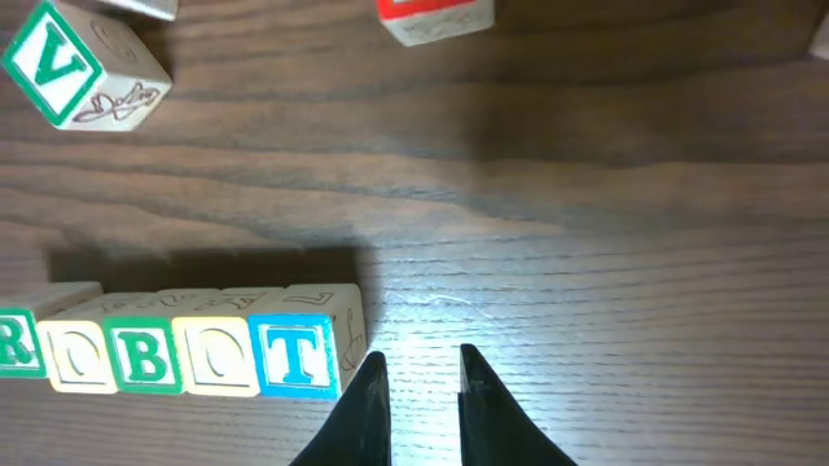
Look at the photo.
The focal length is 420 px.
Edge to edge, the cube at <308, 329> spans 40 millimeters.
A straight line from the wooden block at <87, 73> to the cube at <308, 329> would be 108 millimeters long.
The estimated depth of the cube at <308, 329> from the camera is 135 millimeters.
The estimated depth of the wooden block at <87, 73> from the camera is 133 millimeters.
